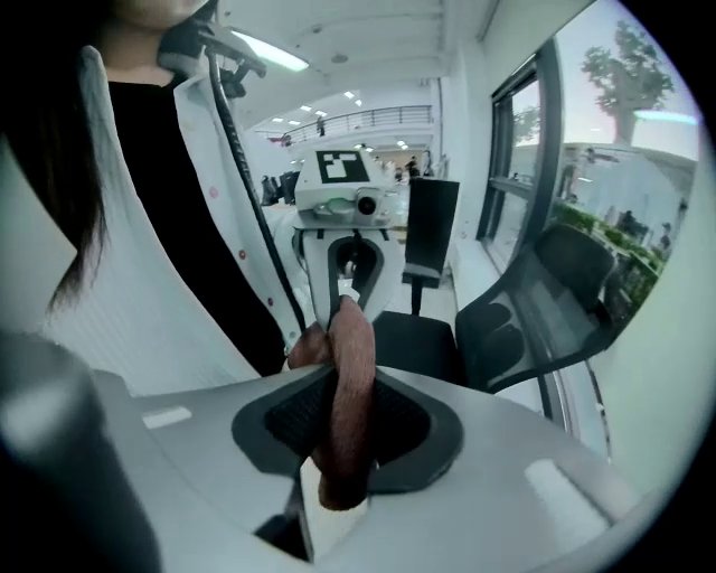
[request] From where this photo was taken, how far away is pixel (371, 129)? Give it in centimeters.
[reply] about 551.4 cm
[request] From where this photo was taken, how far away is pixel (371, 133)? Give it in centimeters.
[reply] about 564.8 cm
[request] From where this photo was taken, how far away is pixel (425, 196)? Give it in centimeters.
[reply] about 122.8 cm
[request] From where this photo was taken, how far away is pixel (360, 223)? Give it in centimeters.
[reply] about 16.3 cm
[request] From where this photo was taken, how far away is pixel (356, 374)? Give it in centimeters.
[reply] about 8.7 cm
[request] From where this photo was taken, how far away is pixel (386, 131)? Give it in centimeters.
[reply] about 547.9 cm
